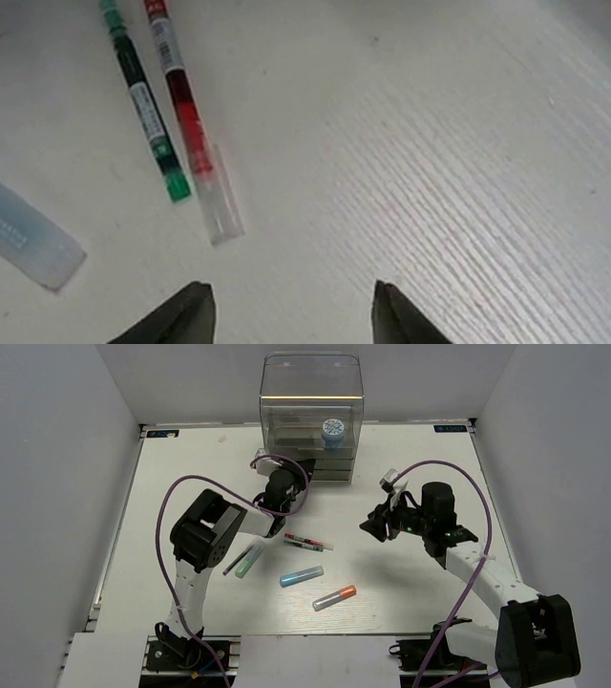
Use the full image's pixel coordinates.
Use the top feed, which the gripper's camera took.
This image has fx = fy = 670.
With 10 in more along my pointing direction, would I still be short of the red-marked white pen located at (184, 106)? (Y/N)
N.
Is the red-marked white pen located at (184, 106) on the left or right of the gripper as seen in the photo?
I'm going with left.
